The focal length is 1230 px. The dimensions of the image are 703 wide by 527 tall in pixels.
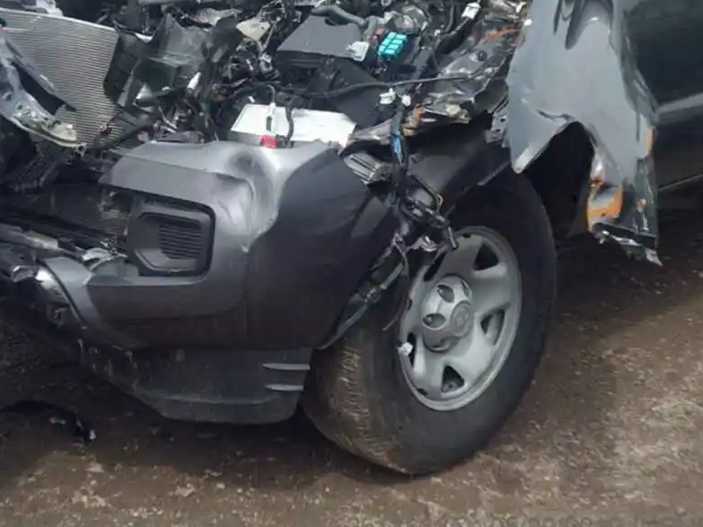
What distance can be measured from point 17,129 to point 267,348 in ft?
2.77

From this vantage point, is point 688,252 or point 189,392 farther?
point 688,252

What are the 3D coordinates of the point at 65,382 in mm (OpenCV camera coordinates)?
(-890, 369, 3805)

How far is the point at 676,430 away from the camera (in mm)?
3653

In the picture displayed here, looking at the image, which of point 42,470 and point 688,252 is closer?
point 42,470

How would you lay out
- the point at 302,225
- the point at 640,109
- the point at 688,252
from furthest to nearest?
the point at 688,252, the point at 640,109, the point at 302,225

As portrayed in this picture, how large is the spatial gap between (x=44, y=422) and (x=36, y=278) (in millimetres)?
873

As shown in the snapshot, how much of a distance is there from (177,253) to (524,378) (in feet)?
3.86

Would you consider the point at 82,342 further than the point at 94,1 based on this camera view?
No

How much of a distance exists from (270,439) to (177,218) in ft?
3.21

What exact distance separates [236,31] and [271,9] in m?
0.28

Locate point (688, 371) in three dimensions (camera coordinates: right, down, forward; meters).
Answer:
(1.07, 0.34, 4.02)

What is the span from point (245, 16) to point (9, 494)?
1.40m

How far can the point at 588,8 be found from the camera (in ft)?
10.5

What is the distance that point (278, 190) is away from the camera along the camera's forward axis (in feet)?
8.93

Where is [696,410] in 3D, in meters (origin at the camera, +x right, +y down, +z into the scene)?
(1.02, 0.43, 3.78)

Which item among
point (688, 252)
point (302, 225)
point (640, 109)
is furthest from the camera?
point (688, 252)

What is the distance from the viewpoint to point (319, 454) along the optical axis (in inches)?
135

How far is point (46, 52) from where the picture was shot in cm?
299

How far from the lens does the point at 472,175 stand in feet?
9.91

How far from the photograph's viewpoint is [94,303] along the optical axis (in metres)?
2.77

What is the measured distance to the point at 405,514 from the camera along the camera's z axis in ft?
10.4

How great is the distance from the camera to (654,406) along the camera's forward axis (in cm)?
379
